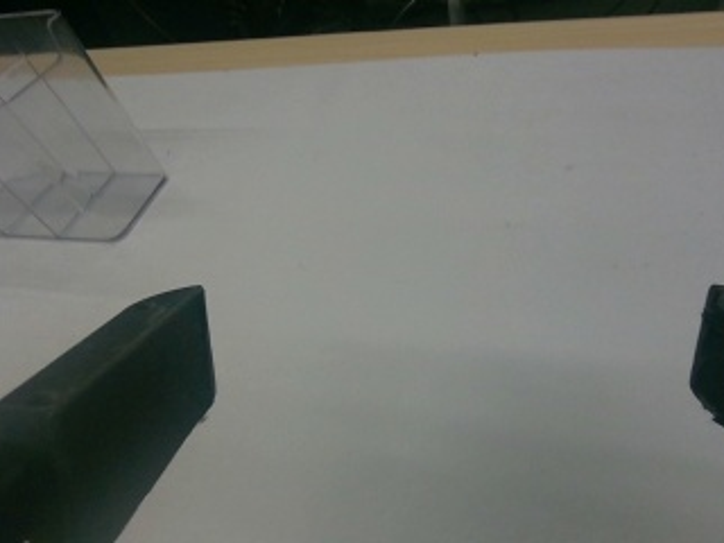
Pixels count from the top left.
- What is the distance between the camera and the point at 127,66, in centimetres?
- It's roughly 49 centimetres from the lens.
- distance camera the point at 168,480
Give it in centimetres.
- Close to 19 centimetres.
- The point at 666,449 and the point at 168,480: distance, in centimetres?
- 17 centimetres
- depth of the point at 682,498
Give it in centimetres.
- That's 14 centimetres.
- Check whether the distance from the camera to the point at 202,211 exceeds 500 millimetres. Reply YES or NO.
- NO
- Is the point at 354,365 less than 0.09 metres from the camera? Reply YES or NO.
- NO
